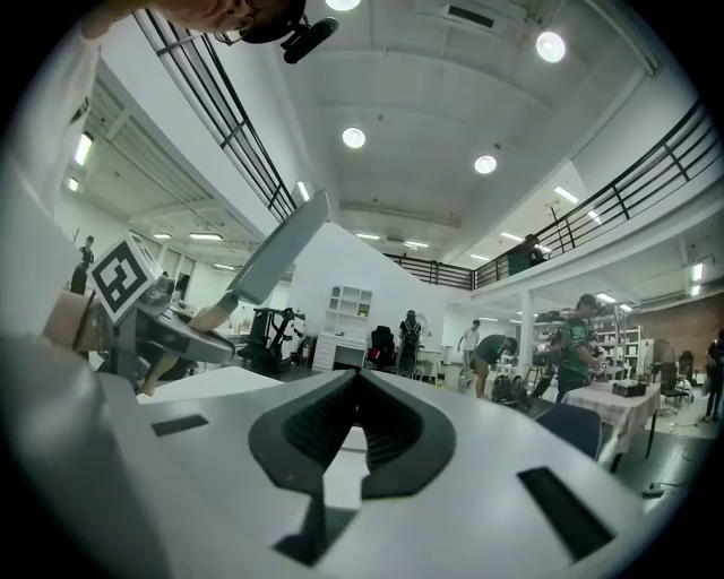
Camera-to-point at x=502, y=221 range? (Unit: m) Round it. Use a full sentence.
In camera coordinates, the point at x=502, y=221 has a depth of 4.2 m.
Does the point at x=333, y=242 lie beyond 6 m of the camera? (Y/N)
N
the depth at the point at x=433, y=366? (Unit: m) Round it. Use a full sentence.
The point at x=433, y=366 sits 3.5 m from the camera.
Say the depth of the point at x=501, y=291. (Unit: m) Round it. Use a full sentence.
The camera's distance to the point at x=501, y=291 comes out to 4.0 m.
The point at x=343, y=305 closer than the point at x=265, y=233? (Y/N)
N
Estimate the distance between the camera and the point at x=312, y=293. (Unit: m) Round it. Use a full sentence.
From the look of it, the point at x=312, y=293 is 3.9 m from the camera.
